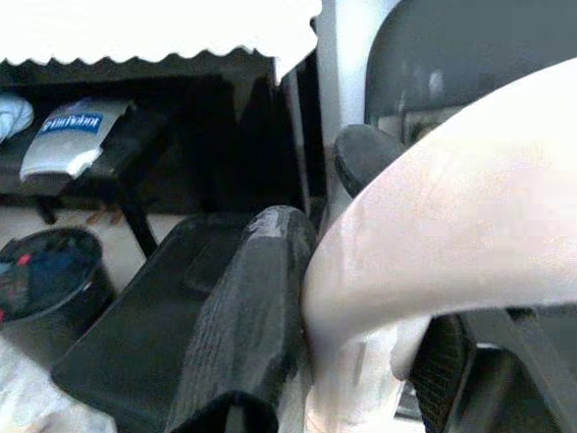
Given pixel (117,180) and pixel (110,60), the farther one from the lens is pixel (117,180).
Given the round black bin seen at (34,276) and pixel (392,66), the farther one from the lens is the round black bin seen at (34,276).
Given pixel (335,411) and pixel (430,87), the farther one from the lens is pixel (430,87).
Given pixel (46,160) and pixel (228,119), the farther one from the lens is pixel (228,119).
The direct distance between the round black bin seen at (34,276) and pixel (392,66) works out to 81.6cm.
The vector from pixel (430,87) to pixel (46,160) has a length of 70.2cm.
